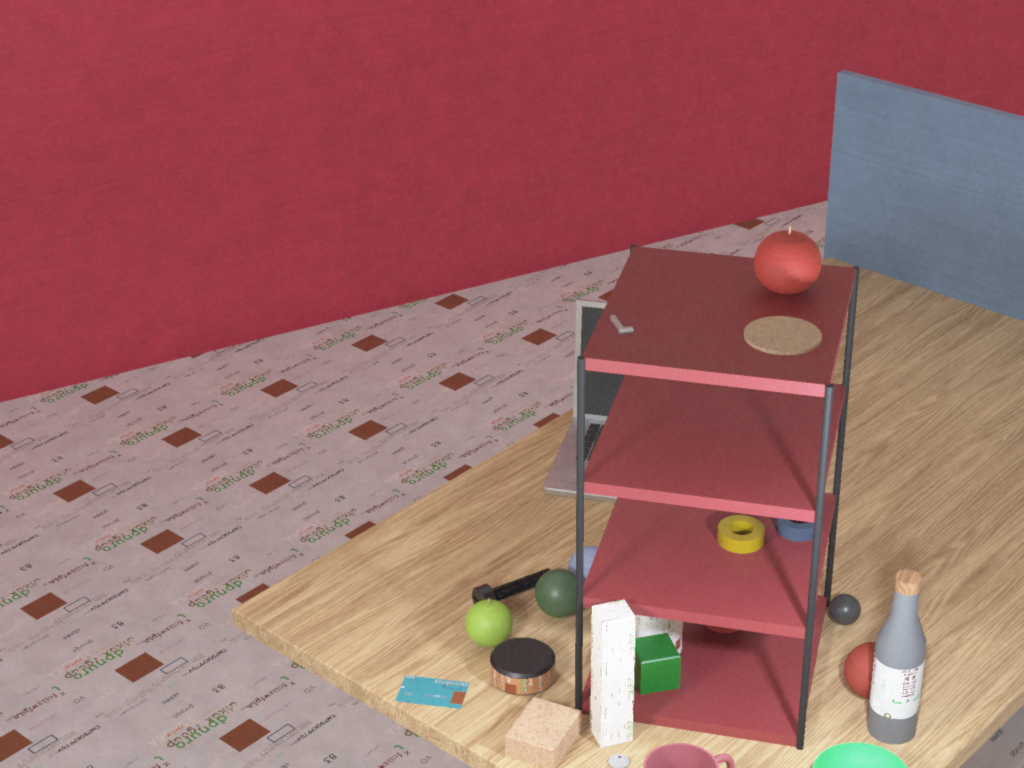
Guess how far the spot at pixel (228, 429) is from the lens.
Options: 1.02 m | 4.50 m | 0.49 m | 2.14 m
4.50 m
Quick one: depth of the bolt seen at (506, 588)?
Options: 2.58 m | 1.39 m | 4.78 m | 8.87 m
2.58 m
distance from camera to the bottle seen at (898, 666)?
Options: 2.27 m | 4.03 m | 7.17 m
2.27 m
